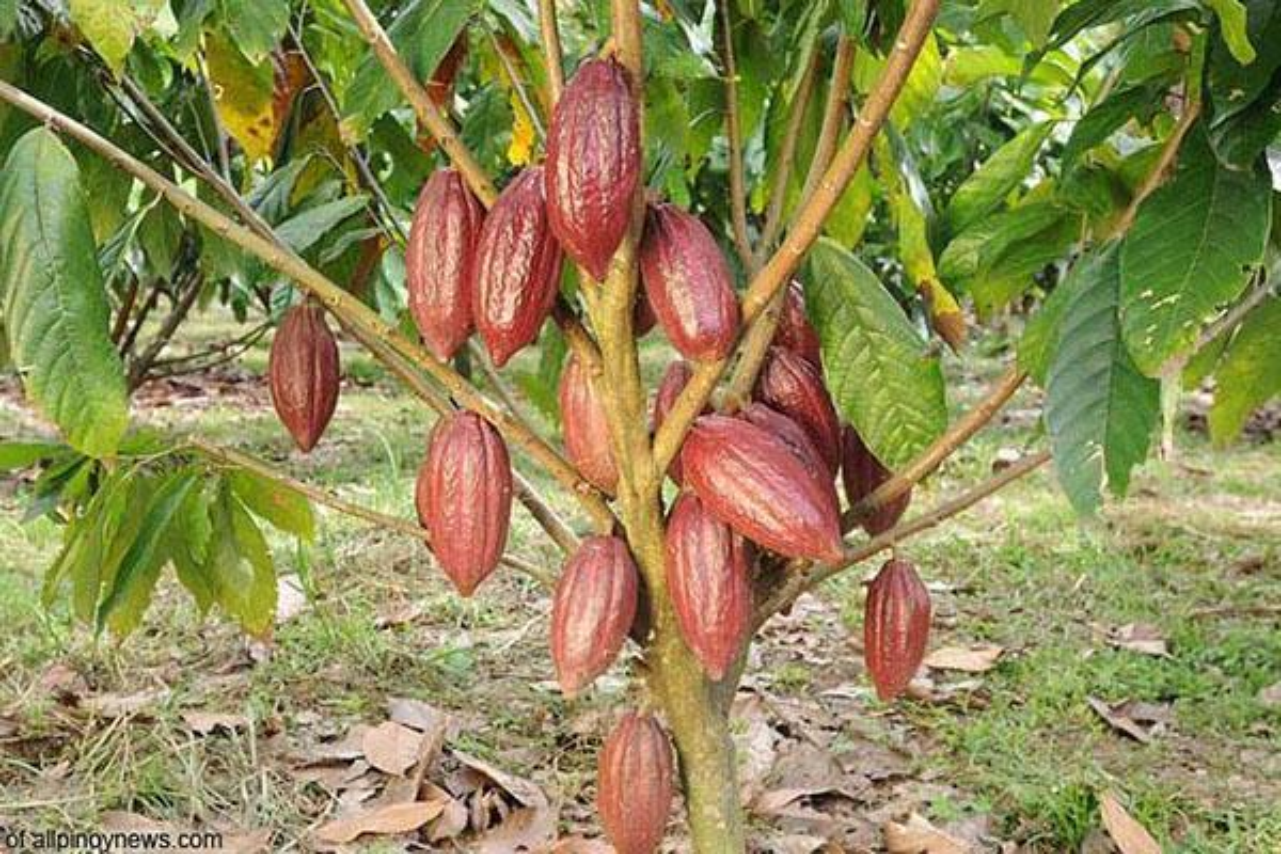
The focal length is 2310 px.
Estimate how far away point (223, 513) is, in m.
2.603
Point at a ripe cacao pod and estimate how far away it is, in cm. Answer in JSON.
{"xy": [592, 163], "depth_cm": 196.7}
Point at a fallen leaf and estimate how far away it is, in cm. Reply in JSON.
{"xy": [381, 823], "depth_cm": 284.6}
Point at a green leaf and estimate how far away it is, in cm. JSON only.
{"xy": [1096, 391], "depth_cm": 200.2}
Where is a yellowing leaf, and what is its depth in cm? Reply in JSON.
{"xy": [242, 97], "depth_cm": 286.4}
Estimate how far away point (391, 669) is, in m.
3.518
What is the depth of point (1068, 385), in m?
2.012
